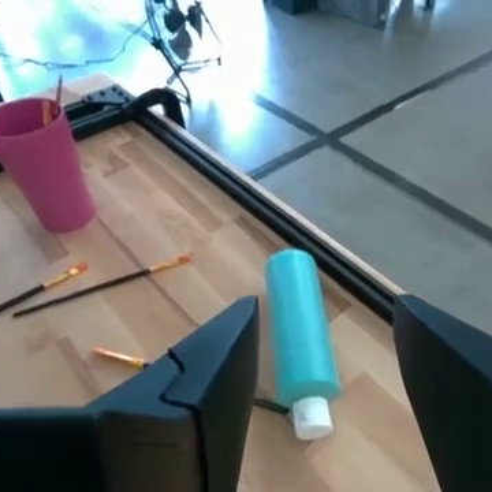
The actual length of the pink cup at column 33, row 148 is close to 6in.
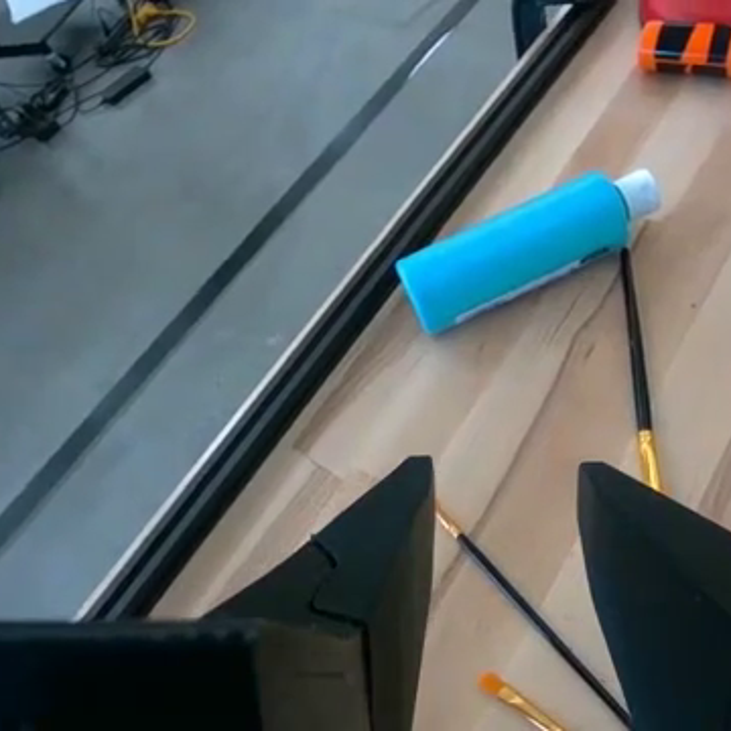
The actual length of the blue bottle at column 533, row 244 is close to 6in.
